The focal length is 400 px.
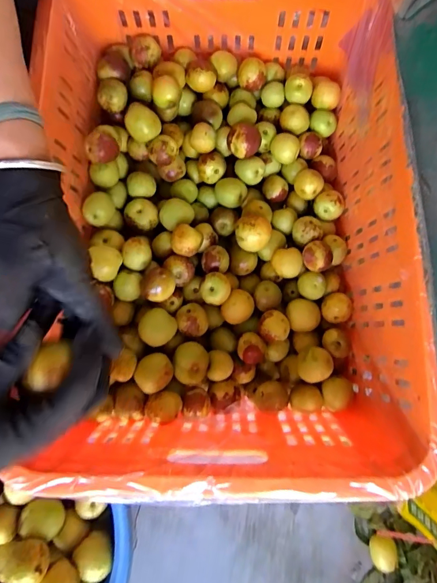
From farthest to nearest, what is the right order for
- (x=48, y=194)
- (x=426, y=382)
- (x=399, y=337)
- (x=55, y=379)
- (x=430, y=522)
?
(x=430, y=522)
(x=399, y=337)
(x=426, y=382)
(x=55, y=379)
(x=48, y=194)

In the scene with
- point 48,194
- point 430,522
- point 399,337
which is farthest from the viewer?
point 430,522

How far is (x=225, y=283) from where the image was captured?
1.560 ft

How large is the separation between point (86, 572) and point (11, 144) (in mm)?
451

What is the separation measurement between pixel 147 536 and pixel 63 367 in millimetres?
428

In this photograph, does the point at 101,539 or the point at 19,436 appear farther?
the point at 101,539

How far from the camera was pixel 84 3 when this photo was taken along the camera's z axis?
444mm

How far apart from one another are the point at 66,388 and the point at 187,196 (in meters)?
0.298

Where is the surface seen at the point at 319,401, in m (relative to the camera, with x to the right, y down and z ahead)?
(0.117, 0.124, 0.479)

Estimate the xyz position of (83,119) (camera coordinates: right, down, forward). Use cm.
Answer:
(-16.1, -20.7, 46.6)

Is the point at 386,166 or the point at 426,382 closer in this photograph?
the point at 426,382

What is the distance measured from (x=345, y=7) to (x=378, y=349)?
393 mm

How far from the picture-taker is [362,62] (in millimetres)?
452

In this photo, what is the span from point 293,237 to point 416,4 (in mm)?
278

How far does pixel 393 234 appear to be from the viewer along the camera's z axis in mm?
390

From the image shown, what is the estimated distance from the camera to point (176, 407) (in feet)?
1.526

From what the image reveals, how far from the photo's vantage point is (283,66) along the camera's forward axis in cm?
53.0

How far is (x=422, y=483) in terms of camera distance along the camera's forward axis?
336 millimetres

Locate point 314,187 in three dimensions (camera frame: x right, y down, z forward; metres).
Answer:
(0.124, -0.136, 0.506)

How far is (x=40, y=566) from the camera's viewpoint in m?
0.442

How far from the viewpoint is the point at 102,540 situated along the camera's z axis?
0.492 m

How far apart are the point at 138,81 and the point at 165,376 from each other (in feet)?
1.189

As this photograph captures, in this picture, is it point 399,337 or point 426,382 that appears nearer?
point 426,382
